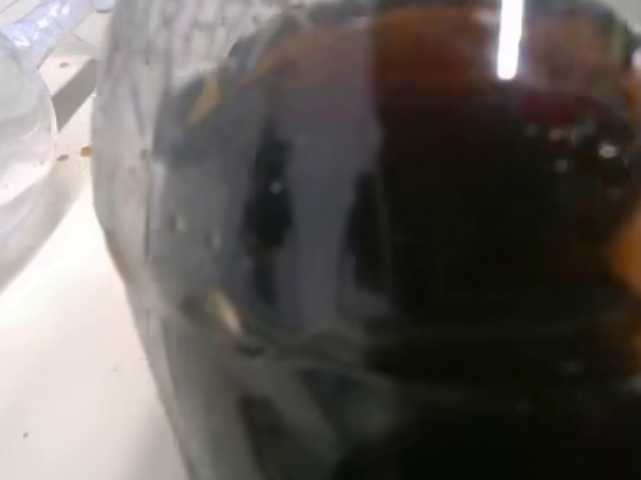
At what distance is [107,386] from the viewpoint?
0.16m

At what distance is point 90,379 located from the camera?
0.541 feet

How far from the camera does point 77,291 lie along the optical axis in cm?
18.7

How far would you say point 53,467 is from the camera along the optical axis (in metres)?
0.15

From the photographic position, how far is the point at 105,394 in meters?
0.16

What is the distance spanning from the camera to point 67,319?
0.18m

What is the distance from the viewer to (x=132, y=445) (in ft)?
0.49

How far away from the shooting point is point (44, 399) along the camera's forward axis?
0.529ft
